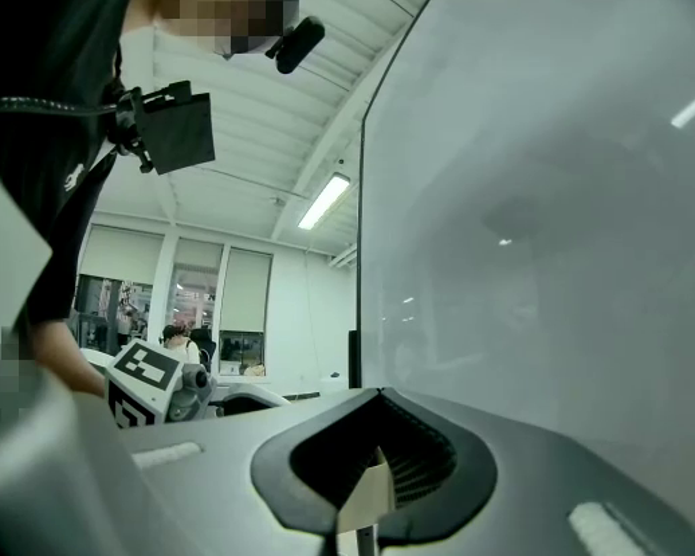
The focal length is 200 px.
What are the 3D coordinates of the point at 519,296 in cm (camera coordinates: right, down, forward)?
(9.8, 1.0, 9.1)

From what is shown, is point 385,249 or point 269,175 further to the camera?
point 269,175

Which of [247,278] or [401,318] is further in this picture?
[247,278]

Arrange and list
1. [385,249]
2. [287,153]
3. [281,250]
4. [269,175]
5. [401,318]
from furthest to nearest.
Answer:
[281,250] > [269,175] > [287,153] > [385,249] > [401,318]

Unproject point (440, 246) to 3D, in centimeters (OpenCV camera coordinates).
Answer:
(8.3, -2.9, 16.8)

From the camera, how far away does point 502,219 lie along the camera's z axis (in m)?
0.106

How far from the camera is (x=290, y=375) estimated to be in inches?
136.42

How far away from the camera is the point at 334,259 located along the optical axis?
3.937 metres

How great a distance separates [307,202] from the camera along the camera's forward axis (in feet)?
8.942

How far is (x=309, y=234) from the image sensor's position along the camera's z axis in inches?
145.11

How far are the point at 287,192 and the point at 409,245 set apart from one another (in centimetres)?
255.6

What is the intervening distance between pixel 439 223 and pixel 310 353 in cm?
394.9

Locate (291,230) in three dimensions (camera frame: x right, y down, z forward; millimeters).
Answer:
(-994, -843, 3570)

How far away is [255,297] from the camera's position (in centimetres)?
362.6

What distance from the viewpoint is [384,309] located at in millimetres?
270

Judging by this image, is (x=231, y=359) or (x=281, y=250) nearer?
(x=231, y=359)

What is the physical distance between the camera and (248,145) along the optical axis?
1.883 metres

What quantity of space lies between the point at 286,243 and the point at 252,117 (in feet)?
7.987

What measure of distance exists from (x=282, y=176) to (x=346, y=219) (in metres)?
1.195

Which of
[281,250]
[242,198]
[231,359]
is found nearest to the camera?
[242,198]

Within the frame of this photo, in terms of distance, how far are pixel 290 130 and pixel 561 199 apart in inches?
89.44

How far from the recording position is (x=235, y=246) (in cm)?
360.0

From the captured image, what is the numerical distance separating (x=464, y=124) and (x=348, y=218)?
10.227ft
